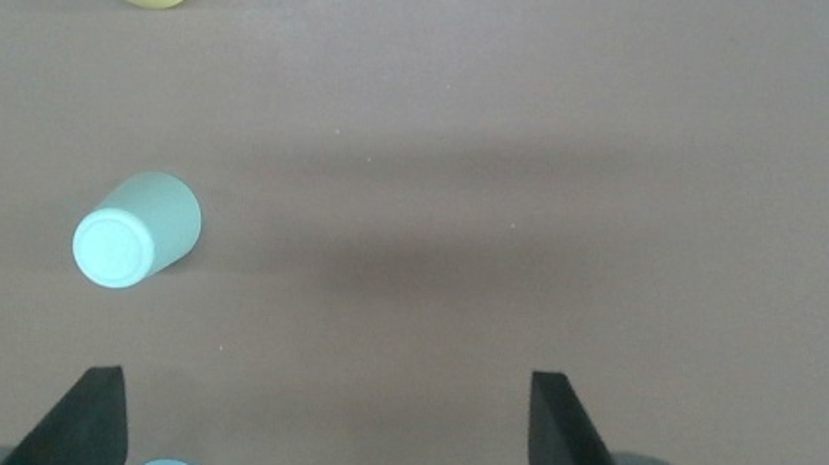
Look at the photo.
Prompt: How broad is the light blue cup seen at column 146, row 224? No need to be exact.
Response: 6 centimeters

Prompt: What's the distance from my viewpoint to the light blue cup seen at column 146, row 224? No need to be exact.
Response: 47 centimeters

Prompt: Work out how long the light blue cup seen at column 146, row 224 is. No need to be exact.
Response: 10 centimeters

